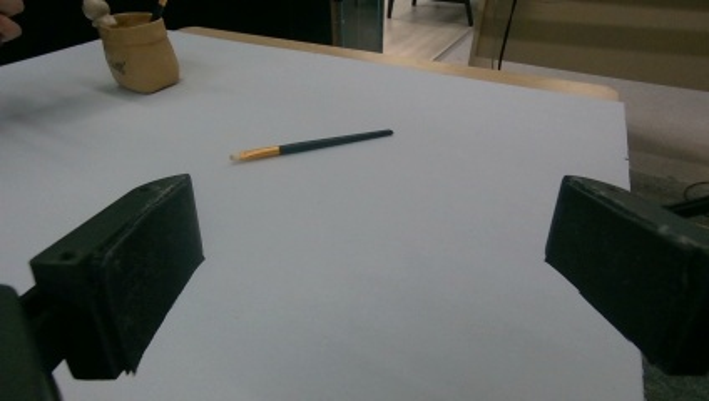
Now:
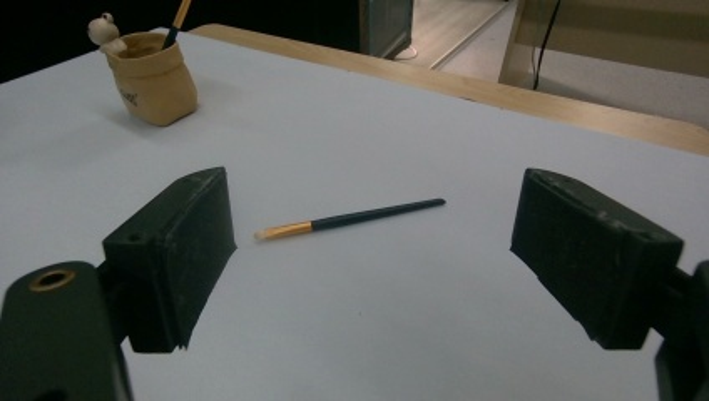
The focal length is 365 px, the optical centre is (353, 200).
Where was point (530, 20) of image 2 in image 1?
[488, 35]
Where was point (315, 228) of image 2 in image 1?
[282, 152]
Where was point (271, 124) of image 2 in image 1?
[246, 89]
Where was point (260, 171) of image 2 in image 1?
[235, 120]
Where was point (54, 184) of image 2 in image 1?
[48, 135]
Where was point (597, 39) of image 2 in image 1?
[548, 50]
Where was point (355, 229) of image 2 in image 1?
[317, 153]
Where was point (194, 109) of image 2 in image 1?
[177, 81]
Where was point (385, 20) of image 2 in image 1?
[357, 39]
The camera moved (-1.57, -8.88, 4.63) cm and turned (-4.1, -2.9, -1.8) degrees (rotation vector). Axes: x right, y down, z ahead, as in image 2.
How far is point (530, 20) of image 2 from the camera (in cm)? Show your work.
Same point in image 1: (488, 35)
Lens distortion: small
Corrected for the turn = (488, 35) rotated by (4.1, 2.9, 1.8) degrees = (521, 3)
Disparity in y = 3 - 20 = -17 px
Pixels from centre = 3 - 200 = -197 px
Depth = (focal length * move down - pixels from centre * move ahead) / disparity = (365 * (-8.88) - (-197) * 4.63) / (-17) = (-3241.2 - (-912.11)) / (-17) = -2329.09 / (-17) = 137.0 cm
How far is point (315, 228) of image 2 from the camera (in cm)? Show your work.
Same point in image 1: (282, 152)
Lens distortion: small
Corrected for the turn = (282, 152) rotated by (4.1, 2.9, 1.8) degrees = (302, 124)
Disparity in y = 124 - 228 = -104 px
Pixels from centre = 124 - 200 = -76 px
Depth = (focal length * move down - pixels from centre * move ahead) / disparity = (365 * (-8.88) - (-76) * 4.63) / (-104) = (-3241.2 - (-351.88)) / (-104) = -2889.32 / (-104) = 27.8 cm
